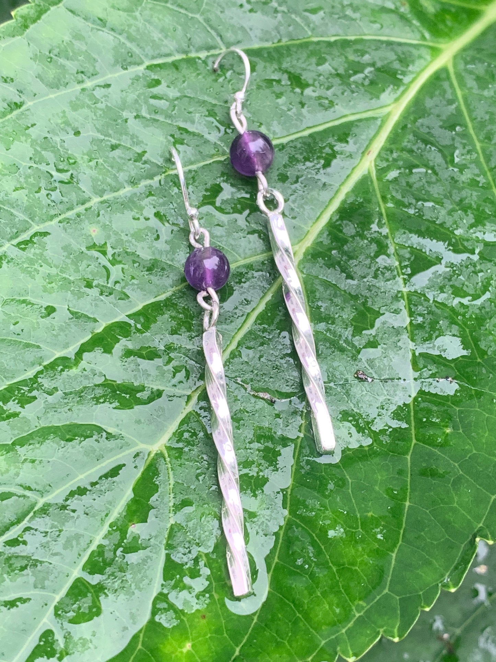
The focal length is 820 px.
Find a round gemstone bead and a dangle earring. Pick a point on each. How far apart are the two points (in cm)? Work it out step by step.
Round gemstone bead: at (251, 153), depth: about 12.1 cm
Dangle earring: at (207, 283), depth: about 11.6 cm
Difference across the image: about 2.1 cm
Depth difference = 12.1 - 11.6 = 0.5 cm
Straight-line distance = sqrt(difference across the image^2 + depth difference^2) = sqrt(2.1^2 + 0.5^2) = 2.2 cm
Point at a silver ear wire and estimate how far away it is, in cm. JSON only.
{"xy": [189, 209], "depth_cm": 12.1}
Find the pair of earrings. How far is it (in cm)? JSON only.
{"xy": [207, 287], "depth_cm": 11.7}
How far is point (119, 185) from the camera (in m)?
0.122
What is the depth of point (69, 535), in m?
0.108
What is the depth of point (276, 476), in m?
0.114
